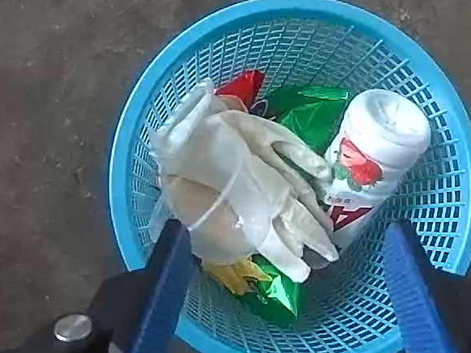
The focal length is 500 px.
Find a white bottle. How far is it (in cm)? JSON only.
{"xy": [375, 150], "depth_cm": 34.0}
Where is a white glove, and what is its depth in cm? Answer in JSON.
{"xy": [249, 178], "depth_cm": 35.5}
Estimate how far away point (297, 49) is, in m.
0.38
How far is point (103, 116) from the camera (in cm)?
49.4
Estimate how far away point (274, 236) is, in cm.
34.8
